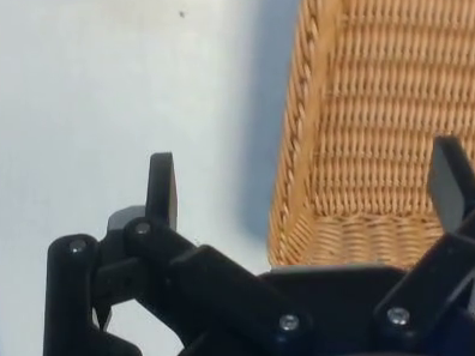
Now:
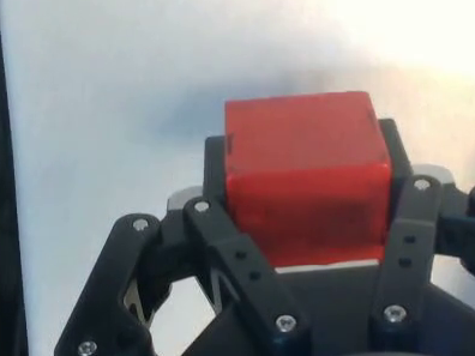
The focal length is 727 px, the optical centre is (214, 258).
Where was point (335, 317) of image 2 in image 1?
moved
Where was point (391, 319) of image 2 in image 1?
moved
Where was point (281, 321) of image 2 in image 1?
moved
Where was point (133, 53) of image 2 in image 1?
out of view
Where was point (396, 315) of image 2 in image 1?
moved
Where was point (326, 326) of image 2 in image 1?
moved
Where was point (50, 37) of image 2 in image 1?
out of view
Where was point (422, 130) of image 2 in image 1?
out of view
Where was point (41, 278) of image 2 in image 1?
out of view
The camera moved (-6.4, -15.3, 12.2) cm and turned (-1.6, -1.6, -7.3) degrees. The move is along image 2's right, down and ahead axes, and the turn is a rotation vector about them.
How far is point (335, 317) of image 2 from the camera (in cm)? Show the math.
Same point in image 1: it moved, so can't triangulate
Depth ≈ 14.2 cm
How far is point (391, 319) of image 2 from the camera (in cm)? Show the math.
Same point in image 1: it moved, so can't triangulate
Depth ≈ 13.1 cm
